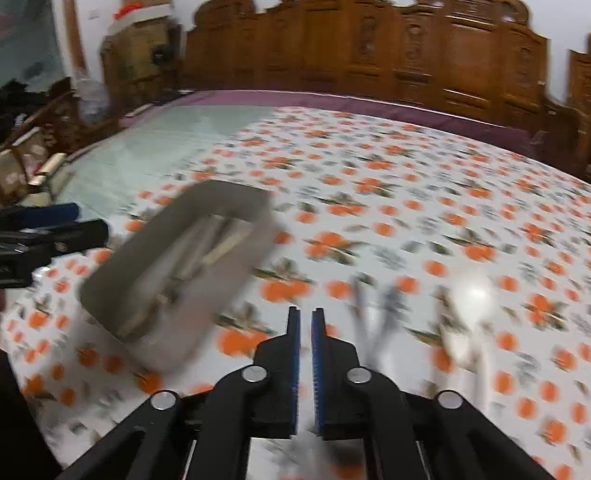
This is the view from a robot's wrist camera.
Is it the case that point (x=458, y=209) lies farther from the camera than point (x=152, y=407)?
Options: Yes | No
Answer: Yes
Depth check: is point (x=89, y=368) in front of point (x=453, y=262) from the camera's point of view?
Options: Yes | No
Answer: Yes
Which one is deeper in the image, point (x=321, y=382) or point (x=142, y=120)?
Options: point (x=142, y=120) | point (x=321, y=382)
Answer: point (x=142, y=120)
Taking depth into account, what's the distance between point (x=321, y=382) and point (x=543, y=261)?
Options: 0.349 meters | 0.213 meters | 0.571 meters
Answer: 0.349 meters
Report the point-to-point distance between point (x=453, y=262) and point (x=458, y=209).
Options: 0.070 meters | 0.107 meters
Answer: 0.107 meters
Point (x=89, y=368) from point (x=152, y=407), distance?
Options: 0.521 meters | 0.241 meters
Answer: 0.241 meters
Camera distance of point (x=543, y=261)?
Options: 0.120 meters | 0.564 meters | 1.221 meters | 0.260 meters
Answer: 0.260 meters
